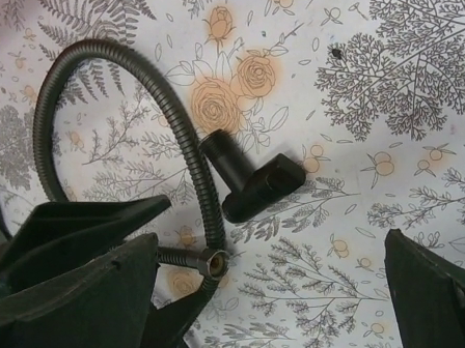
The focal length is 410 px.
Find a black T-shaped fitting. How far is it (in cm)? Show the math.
Location: (257, 190)
Edge pixels: (225, 131), (271, 204)
Size in the image = √((271 − 225)² + (204 − 131)²) = 86 px
Physical size ≈ 6.0 cm
Depth = focal length × physical size / size in the image = 410 × 6.0 / 86 = 28.6 cm
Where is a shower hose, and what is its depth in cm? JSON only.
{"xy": [105, 50], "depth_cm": 28.8}
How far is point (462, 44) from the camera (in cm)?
20.4
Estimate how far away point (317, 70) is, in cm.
24.2
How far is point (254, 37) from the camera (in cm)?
25.0
